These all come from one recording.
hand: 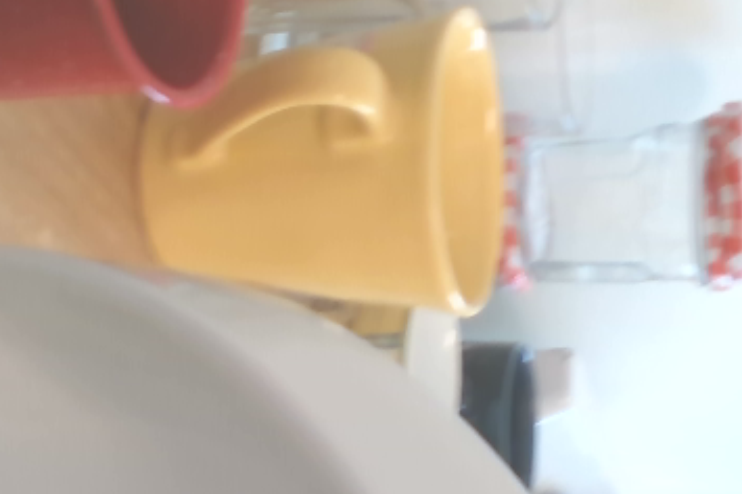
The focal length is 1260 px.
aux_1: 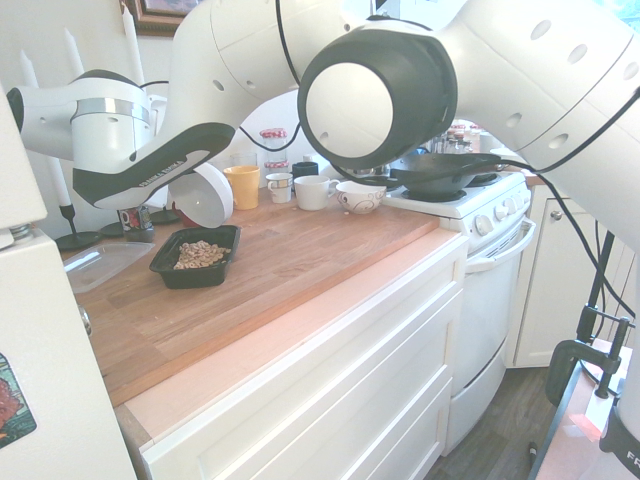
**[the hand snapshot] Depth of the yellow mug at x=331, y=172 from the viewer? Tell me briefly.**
The depth is 0.404 m.

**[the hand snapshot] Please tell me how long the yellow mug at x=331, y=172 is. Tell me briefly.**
0.139 m end to end.

